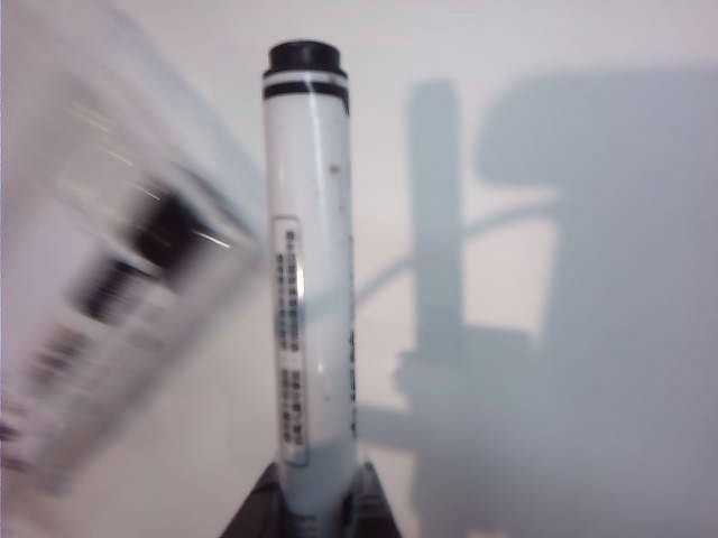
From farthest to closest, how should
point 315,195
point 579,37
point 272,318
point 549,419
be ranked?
point 272,318, point 549,419, point 579,37, point 315,195

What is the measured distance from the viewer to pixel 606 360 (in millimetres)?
130

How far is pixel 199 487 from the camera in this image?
18.1 cm

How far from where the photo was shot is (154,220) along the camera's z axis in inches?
6.57

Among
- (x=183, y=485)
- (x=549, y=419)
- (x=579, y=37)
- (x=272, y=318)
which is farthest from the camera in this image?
(x=183, y=485)

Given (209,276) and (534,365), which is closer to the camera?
(534,365)

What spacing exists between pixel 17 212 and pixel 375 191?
13.6 cm

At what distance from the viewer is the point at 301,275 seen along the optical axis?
78 mm

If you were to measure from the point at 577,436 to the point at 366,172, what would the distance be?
0.091 m

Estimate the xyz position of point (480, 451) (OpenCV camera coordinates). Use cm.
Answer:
(3.3, 5.2, 14.5)

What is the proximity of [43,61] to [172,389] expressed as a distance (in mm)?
117

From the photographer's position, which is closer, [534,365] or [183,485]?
[534,365]

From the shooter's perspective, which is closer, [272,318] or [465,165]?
[465,165]

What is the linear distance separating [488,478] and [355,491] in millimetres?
76

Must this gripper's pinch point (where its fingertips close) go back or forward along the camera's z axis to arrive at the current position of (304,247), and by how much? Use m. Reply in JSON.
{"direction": "back", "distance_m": 0.019}

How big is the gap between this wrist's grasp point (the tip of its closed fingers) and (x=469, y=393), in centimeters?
6.1

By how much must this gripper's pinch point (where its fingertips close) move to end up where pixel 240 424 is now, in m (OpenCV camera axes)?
(-0.033, 0.015, 0.075)

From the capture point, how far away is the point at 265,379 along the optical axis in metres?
0.165

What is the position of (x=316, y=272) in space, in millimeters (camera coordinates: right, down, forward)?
(-7, 1, 79)

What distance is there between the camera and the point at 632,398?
13.0 cm

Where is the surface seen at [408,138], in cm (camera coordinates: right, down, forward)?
(1.1, -3.4, 13.5)

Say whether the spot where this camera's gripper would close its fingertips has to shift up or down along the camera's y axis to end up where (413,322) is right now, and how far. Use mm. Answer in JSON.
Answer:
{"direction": "up", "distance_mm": 22}

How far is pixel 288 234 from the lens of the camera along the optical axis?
7.7cm

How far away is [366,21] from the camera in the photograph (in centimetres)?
13.2

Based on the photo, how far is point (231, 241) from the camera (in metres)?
0.159

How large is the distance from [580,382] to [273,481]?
86 mm
